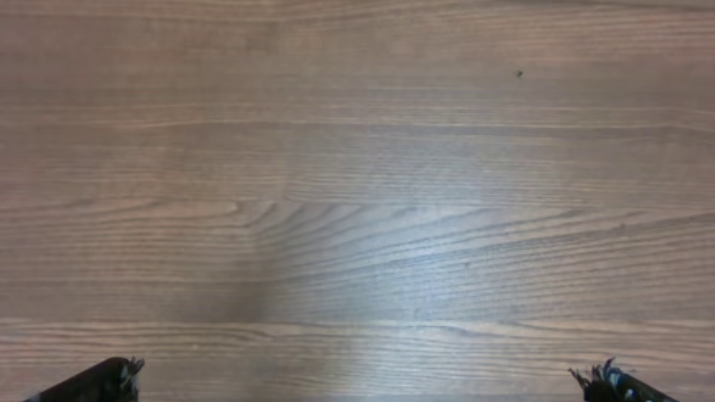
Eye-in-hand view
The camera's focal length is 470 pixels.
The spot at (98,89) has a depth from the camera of 51.2 centimetres.
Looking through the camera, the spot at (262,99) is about 51.7 centimetres away.
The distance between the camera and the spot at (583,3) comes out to 56.5 centimetres.
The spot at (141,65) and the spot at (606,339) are 57.8 centimetres apart.
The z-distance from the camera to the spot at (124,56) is 52.2 centimetres.
